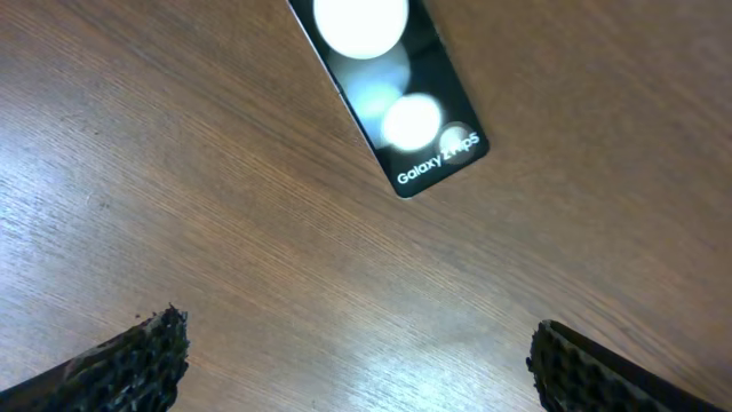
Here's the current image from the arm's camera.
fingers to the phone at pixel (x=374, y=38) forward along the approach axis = 17.6 cm
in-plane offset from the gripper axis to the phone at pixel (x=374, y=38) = 0.5 cm right; 6.5 cm up
